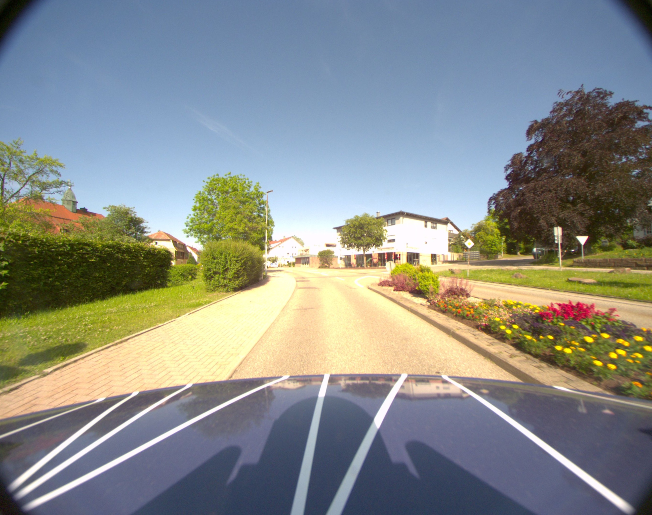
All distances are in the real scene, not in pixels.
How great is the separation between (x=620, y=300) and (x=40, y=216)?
44145mm

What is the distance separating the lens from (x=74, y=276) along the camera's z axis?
7.27 m

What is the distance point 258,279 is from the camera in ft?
44.6

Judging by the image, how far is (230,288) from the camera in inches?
362

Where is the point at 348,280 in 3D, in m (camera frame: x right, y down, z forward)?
(1.59, 1.48, 16.85)

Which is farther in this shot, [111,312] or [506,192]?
[506,192]

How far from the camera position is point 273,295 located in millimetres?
10092

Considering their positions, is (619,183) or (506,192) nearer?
(619,183)

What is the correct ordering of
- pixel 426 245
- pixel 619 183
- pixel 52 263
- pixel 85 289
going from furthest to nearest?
pixel 426 245
pixel 619 183
pixel 85 289
pixel 52 263

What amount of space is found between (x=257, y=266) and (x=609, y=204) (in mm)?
28126

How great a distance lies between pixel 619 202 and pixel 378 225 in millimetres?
22620

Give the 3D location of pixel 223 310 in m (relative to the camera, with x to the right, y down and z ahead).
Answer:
(-3.18, 1.54, 7.04)

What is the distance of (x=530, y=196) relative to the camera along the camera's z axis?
878 inches

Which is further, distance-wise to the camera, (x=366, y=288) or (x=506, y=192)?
(x=506, y=192)

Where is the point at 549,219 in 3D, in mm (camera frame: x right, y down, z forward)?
(20454, -3697, 21093)

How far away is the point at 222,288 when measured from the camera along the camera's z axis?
8896mm

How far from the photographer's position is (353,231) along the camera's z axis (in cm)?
3423

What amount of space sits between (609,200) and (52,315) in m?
34.2

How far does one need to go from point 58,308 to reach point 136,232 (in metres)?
19.6

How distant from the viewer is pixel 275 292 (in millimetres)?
11066

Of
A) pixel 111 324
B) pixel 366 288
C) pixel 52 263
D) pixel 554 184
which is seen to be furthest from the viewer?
pixel 554 184

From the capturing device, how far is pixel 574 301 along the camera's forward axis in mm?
8065

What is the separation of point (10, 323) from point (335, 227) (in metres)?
49.2
